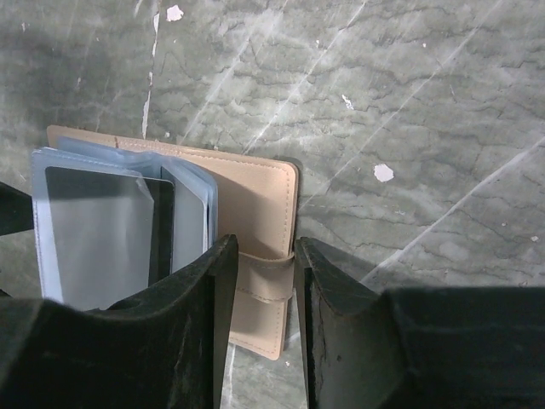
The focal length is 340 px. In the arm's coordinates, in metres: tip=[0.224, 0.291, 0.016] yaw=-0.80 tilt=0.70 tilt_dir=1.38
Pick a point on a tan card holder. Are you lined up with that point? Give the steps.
Tan card holder: pixel (256, 182)
Going straight down, the gripper lands at: (275, 237)
Gap right in the picture ~ -0.008 m
Gap up in the picture ~ 0.025 m
Picture right, in the arm's axes = (cos(yaw), sin(yaw)) = (cos(-0.80), sin(-0.80)) = (0.697, -0.717)
Picture up, in the arm's axes = (-sin(yaw), cos(yaw)) = (0.717, 0.697)
Move = gap right * picture right + gap up * picture up = -0.008 * (0.697, -0.717) + 0.025 * (0.717, 0.697) = (0.012, 0.023) m
New position = tip + move = (0.224, 0.291) + (0.012, 0.023) = (0.236, 0.314) m
Length of the move = sqrt(0.012**2 + 0.023**2) = 0.026 m
Lined up (within 0.02 m)? 0.026 >= 0.02, so no
